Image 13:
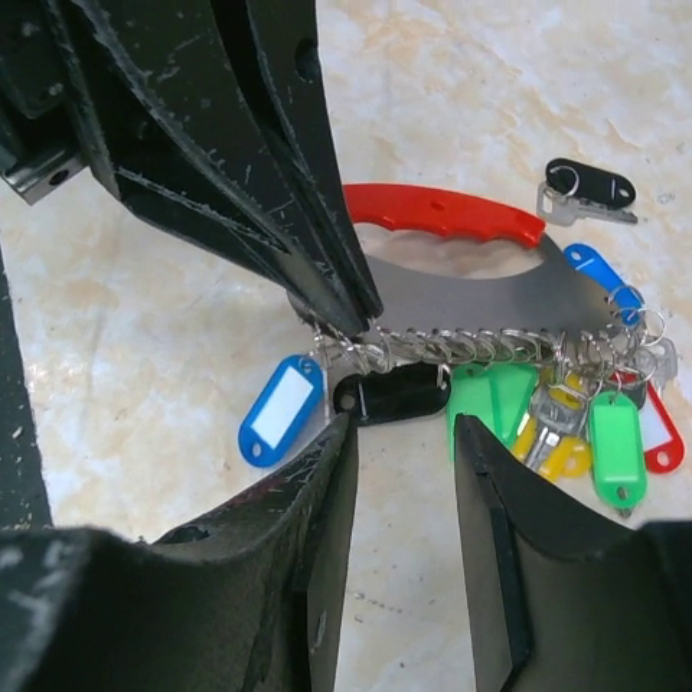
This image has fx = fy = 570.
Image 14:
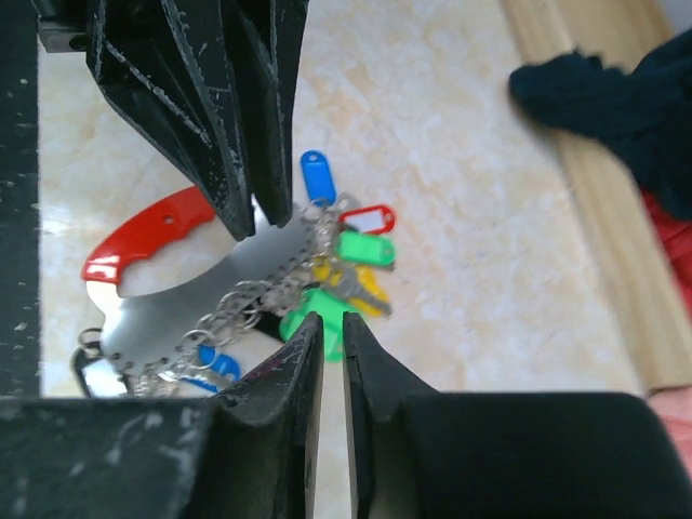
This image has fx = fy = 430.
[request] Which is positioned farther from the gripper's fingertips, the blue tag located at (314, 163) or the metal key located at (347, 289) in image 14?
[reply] The blue tag.
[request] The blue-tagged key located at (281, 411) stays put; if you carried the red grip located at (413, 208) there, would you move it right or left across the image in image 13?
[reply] Left.
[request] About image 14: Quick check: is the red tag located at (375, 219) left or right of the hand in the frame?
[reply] Right.
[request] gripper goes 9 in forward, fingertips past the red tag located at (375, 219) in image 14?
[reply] Yes.
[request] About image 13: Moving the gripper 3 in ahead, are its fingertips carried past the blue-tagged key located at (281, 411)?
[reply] Yes.
